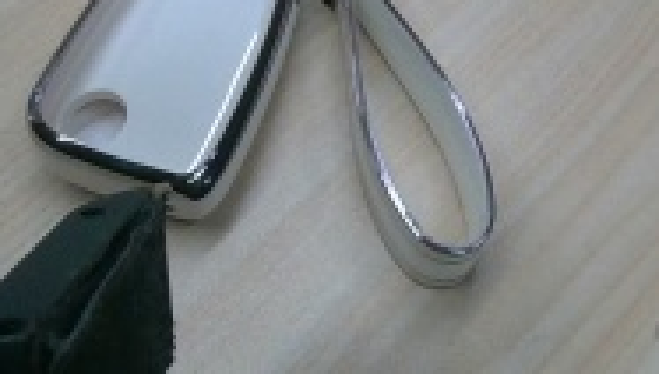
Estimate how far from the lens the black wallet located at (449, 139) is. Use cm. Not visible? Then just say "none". none
